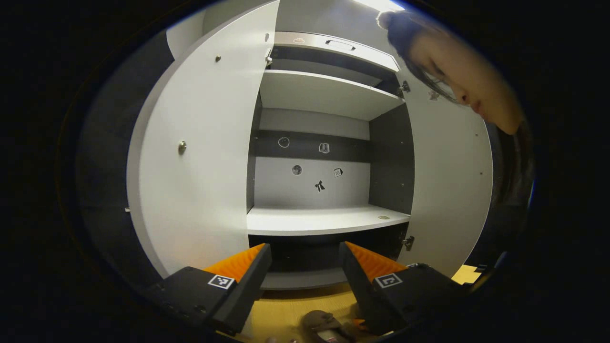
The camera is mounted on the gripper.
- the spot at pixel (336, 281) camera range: 38.0 cm.
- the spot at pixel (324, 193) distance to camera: 63.8 cm.
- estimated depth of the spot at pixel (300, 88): 43.6 cm.
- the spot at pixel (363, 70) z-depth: 45.0 cm.
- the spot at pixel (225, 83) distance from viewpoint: 13.1 cm.
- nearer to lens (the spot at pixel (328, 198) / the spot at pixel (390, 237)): The spot at pixel (390, 237).
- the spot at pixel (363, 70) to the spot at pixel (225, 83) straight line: 59.1 cm.
